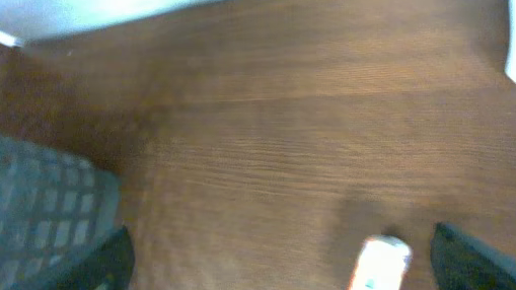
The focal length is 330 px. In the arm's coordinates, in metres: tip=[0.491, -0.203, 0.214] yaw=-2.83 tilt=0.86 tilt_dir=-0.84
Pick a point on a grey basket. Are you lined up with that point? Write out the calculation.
Grey basket: pixel (39, 200)
Spot straight below the gripper: (389, 234)
Gap right in the image ≈ -0.336 m
Gap up in the image ≈ 0.028 m
Image right, in the arm's axes = (cos(yaw), sin(yaw)) = (cos(-2.83), sin(-2.83)) = (-0.952, -0.307)
Image up, in the arm's axes = (-sin(yaw), cos(yaw)) = (0.307, -0.952)
Move = gap right × image right + gap up × image up = -0.336 × (-0.952, -0.307) + 0.028 × (0.307, -0.952) = (0.328, 0.076) m
New position = tip + move = (0.491, -0.203) + (0.328, 0.076) = (0.819, -0.127) m
Length of the move = √(0.328² + 0.076²) = 0.337 m
Lined up (within 0.02 m)? 0.337 ≥ 0.02, so no
